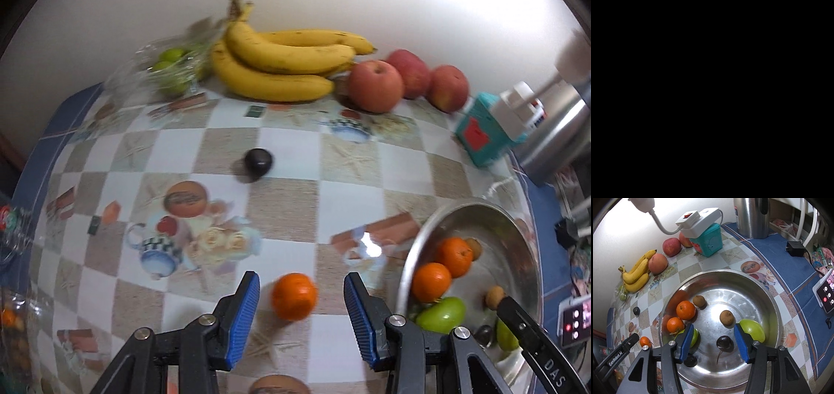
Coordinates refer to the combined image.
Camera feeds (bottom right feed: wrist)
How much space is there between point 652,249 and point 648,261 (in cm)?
9.2

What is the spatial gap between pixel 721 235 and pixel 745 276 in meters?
0.240

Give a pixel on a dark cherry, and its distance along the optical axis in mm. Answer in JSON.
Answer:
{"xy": [724, 343], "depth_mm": 145}

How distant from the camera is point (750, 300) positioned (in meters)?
0.176

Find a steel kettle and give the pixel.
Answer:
[751, 216]

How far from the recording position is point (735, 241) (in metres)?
0.257

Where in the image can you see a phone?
[826,294]

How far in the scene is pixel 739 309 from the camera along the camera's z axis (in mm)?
178

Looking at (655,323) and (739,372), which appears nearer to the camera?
(739,372)

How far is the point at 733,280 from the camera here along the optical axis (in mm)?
183

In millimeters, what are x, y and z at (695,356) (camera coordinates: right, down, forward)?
(-36, 113, 164)

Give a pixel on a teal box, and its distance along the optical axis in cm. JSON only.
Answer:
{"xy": [707, 240], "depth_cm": 19.9}

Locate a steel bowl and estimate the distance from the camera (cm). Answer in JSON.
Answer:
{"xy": [769, 295], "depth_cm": 14.1}

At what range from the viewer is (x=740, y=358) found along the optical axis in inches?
5.72

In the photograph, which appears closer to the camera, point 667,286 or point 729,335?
point 729,335

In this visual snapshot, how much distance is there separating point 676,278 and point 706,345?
0.640 ft

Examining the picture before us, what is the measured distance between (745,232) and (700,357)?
396 millimetres

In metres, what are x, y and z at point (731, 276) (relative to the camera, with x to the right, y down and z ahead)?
(0.037, -0.051, 0.180)

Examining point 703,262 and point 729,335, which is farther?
point 703,262

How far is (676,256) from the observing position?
0.299 m

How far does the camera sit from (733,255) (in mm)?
233

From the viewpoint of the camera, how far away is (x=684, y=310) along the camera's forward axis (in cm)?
17.1
